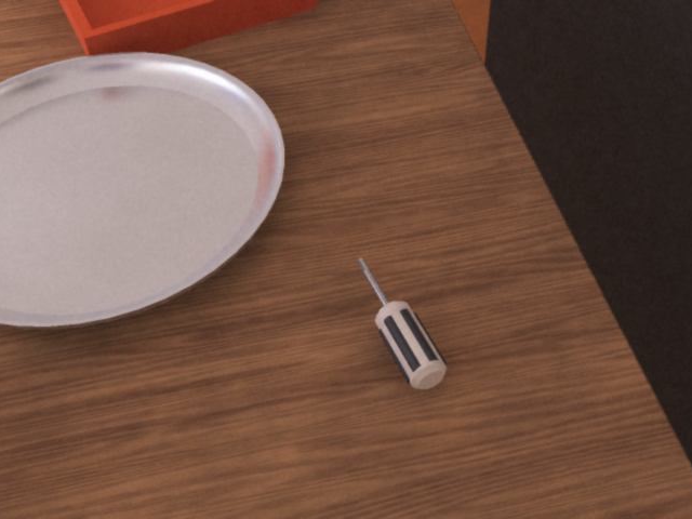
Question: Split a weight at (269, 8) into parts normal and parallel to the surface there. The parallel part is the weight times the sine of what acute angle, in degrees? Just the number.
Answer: 90

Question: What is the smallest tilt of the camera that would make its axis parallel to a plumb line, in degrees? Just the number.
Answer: 40

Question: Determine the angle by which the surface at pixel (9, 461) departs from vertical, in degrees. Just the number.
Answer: 90

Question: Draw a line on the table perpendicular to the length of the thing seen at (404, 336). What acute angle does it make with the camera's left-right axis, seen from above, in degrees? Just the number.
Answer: 20

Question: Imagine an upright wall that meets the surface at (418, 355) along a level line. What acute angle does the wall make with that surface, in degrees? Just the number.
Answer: 83

